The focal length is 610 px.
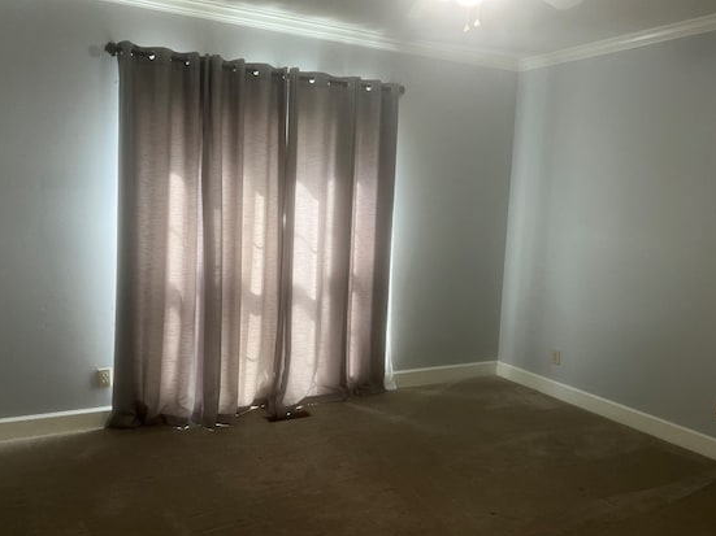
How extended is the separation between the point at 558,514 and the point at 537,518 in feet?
0.35

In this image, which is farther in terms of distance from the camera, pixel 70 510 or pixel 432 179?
pixel 432 179

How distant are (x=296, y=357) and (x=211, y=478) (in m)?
1.07

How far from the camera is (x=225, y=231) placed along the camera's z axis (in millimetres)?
3442

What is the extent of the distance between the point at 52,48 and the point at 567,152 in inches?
124

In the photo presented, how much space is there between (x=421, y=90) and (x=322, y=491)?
269 centimetres

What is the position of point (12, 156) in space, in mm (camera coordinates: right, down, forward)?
(-1731, -560, 3034)

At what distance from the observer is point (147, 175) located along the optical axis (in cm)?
323

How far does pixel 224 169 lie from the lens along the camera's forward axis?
3.42 m

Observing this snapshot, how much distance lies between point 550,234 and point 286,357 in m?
2.02

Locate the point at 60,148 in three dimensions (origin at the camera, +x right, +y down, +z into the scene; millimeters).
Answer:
(-1538, -618, 3134)

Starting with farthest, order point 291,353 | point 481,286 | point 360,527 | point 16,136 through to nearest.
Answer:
point 481,286, point 291,353, point 16,136, point 360,527

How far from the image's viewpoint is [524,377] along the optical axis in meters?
4.49

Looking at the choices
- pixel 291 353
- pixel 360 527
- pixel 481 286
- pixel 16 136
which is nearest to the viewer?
pixel 360 527

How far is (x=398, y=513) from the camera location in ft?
8.53

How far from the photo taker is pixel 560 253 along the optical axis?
4.19 metres

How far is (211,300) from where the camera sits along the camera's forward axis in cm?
339

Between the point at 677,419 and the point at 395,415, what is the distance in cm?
160

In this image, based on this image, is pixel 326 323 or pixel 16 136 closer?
pixel 16 136

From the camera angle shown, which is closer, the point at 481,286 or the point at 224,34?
the point at 224,34

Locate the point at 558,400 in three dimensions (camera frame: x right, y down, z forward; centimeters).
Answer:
(136, 90, 417)

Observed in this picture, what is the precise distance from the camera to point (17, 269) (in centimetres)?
310

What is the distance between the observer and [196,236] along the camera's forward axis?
11.1 feet
